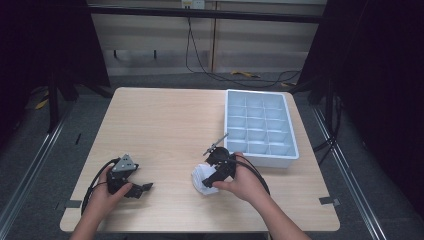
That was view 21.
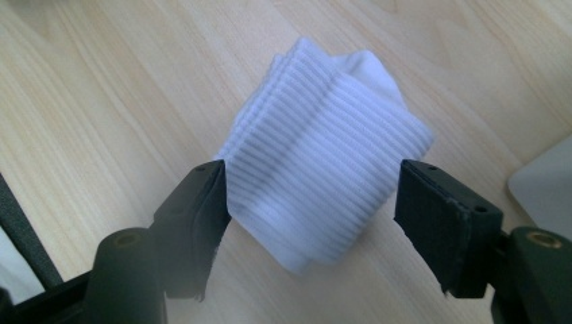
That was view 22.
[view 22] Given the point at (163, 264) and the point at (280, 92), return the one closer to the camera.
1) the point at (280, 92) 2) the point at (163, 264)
2
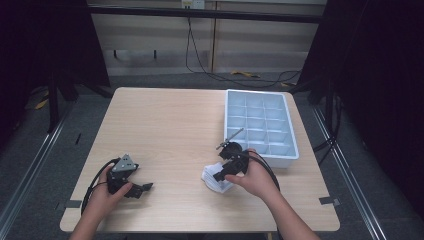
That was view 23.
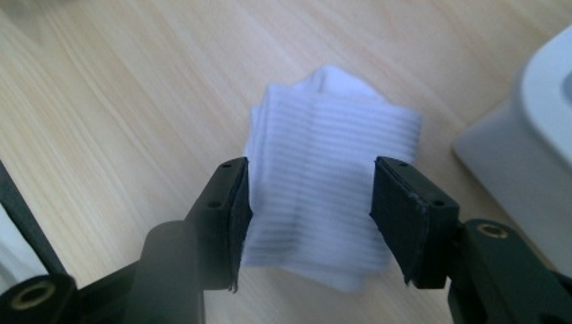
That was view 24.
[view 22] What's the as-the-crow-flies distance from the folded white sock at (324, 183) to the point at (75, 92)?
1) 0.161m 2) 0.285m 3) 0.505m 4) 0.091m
1
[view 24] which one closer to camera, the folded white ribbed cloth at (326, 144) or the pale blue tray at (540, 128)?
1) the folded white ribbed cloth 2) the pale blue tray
2
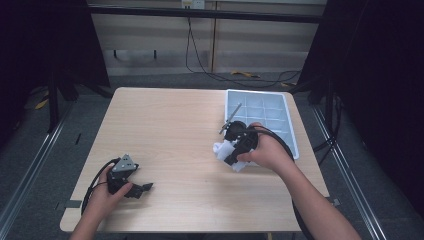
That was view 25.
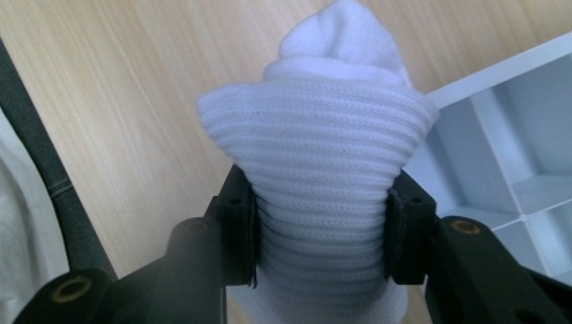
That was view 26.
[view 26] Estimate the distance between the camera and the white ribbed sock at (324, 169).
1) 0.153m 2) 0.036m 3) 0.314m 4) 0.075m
4
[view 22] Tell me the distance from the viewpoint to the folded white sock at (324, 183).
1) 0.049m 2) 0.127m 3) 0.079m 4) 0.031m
2
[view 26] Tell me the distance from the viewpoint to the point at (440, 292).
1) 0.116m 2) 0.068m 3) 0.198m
2
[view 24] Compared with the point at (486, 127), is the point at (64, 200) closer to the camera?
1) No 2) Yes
1
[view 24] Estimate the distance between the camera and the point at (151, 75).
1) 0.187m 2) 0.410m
1
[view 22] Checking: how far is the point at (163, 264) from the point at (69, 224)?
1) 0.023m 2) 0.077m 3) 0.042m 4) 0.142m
4
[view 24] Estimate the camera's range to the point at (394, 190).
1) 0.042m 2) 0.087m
2
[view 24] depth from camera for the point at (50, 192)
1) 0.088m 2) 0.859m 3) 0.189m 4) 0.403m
3
